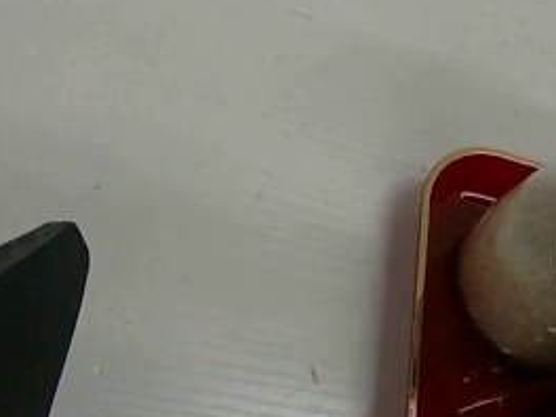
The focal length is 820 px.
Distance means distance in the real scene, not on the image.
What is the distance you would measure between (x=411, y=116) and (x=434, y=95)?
0.017m

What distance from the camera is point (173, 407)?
0.825 feet

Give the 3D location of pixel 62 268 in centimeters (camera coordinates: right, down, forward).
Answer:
(-3.7, 1.0, 14.6)

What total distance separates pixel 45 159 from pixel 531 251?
0.525 feet

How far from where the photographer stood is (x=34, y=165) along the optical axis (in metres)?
0.275

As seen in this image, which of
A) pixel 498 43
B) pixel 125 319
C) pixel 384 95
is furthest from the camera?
pixel 498 43

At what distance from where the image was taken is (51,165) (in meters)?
0.277

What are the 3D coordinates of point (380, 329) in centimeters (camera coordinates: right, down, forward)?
(3.5, 4.1, 28.0)

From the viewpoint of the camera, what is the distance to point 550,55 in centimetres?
36.5

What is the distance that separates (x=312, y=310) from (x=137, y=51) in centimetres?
11.5

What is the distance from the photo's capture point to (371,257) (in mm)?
292

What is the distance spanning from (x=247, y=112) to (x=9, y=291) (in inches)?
7.52

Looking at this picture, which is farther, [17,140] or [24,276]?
[17,140]

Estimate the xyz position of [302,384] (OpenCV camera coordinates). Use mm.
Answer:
(8, 55, 264)

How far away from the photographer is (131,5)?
0.315 metres

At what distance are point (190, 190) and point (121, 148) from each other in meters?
0.028

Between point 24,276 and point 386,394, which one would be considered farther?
point 386,394

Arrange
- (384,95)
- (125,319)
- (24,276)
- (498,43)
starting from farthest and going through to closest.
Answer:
(498,43) > (384,95) > (125,319) > (24,276)

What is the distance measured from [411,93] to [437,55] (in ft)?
0.088

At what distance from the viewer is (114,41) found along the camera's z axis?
305 mm

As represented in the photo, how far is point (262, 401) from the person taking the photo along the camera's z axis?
25.9 centimetres

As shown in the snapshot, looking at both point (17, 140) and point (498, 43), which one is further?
point (498, 43)

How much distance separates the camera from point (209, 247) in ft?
0.911
